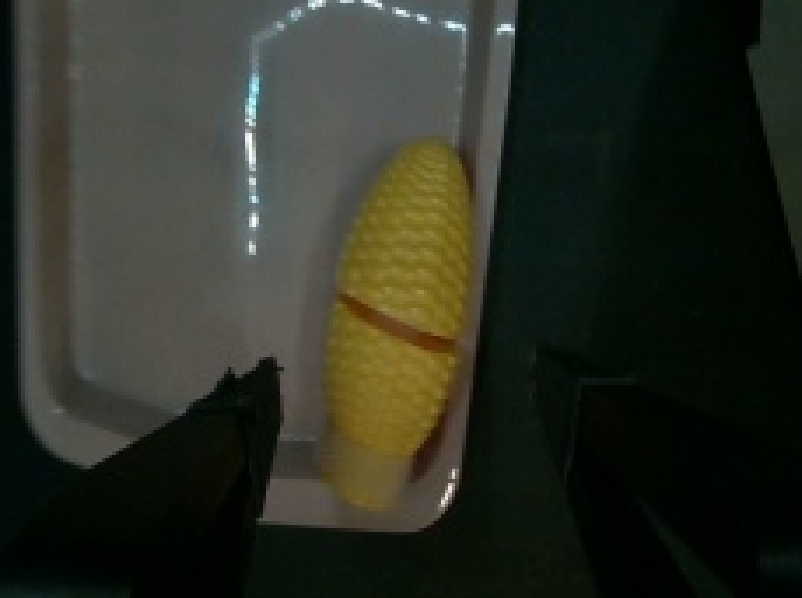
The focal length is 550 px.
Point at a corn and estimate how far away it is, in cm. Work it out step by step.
Position in the image: (397, 312)
Endpoints: (332, 311), (456, 334)
Size in pixels = √((456 - 332)² + (334 - 311)²) = 126 px
True size ≈ 3.4 cm
Distance from the camera = focal length × true size / size in pixels = 550 × 3.4 / 126 = 14.8 cm
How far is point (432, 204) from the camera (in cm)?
14.5
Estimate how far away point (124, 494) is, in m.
0.09
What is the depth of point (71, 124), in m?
0.18
